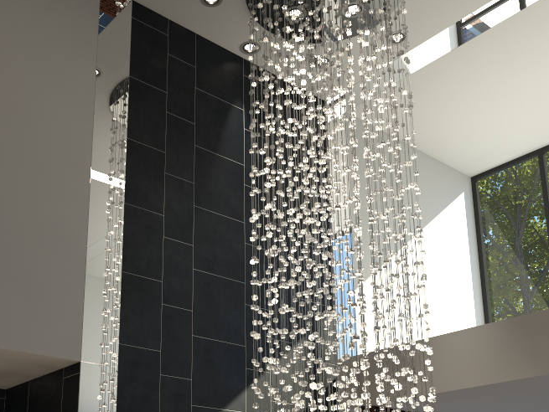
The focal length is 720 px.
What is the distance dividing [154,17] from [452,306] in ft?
14.5

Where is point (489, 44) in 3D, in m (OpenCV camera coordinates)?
(1.93, -1.42, 7.10)

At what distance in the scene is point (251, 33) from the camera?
6326 millimetres

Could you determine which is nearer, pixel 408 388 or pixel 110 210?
pixel 110 210

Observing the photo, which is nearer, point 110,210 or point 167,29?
point 110,210

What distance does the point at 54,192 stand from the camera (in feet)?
17.0

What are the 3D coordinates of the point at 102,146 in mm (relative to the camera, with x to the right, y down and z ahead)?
(-1314, -448, 5620)

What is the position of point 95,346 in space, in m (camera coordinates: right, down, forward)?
(-1.26, 0.98, 4.96)

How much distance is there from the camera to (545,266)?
8309 millimetres

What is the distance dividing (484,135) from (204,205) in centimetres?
385

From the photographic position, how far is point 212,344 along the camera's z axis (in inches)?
224

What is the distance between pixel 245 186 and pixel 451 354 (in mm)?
2309

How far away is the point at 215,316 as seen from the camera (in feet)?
19.1

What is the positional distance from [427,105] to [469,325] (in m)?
2.51

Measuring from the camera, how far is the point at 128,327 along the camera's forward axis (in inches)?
205

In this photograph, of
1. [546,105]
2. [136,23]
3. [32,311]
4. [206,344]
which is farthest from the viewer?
[546,105]

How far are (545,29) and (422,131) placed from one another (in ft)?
5.85

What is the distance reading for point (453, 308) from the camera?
823cm

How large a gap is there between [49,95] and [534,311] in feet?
18.7

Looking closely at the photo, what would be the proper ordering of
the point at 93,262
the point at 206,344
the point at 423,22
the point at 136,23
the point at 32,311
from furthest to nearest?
the point at 423,22 > the point at 136,23 > the point at 206,344 > the point at 93,262 > the point at 32,311

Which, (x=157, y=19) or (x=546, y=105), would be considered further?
(x=546, y=105)

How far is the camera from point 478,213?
30.1ft

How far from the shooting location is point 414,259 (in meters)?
8.02
